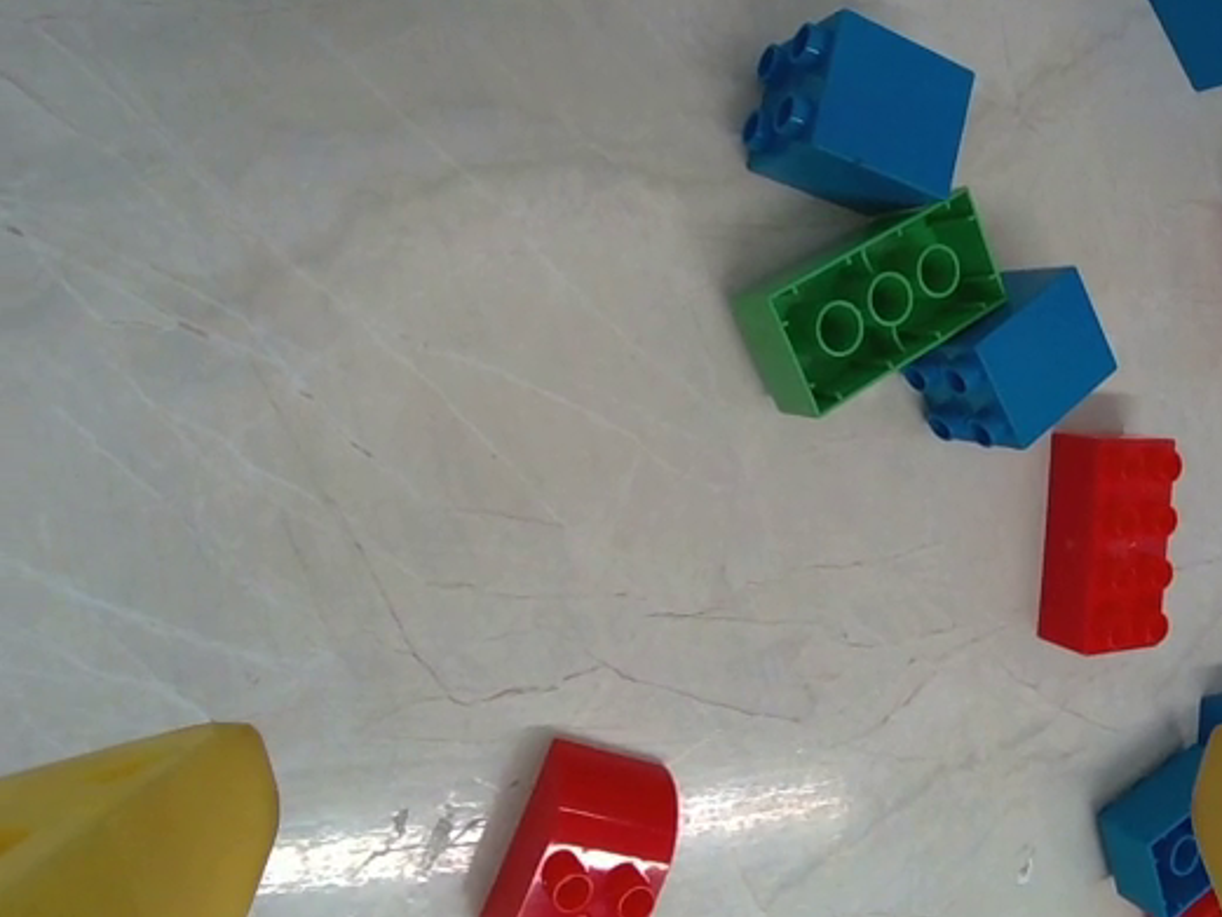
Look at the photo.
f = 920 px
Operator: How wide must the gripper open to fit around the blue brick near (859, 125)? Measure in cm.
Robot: about 5.0 cm
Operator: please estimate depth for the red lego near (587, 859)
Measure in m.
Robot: about 0.203 m
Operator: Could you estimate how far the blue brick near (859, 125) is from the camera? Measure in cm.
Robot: about 20.3 cm
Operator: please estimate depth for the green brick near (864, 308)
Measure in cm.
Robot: about 22.0 cm
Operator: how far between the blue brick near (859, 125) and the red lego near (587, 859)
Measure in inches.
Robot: about 6.8 in
